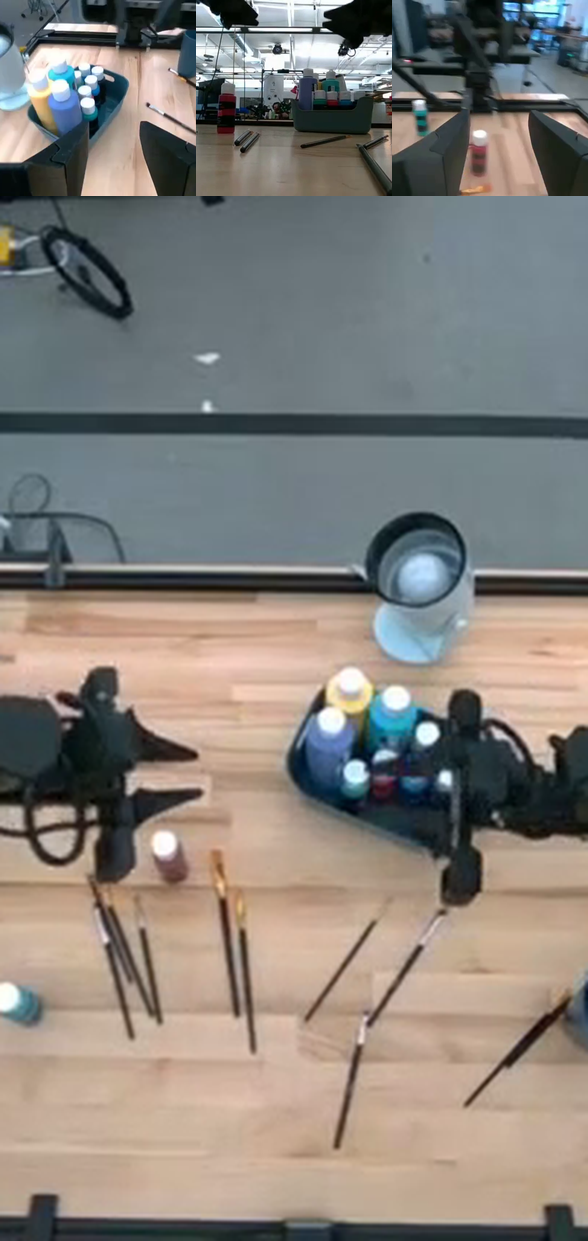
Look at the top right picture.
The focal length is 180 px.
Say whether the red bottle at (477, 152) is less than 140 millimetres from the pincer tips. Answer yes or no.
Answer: No
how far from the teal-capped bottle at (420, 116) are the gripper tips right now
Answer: Estimated at 401 millimetres.
